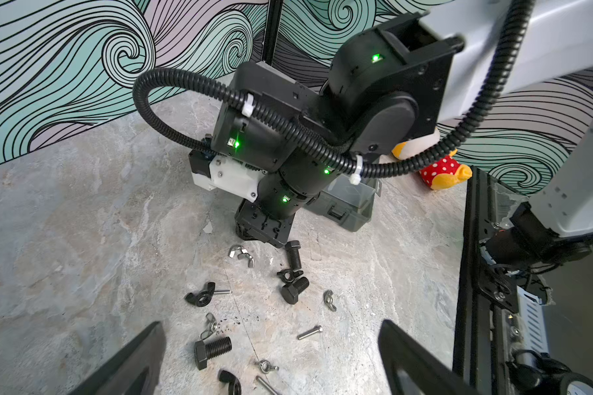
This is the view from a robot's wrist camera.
Q1. If I tell someone standing where the camera is to look left of the black bolt at <205, 351> to find the thin screw at <317, 329>, is that correct advice?
A1. no

Q2. If we want the thin screw at <317, 329> and the black bolt at <205, 351> less likely to touch, which way should the black bolt at <205, 351> be nudged sideways in the picture, left or right?
A2. left

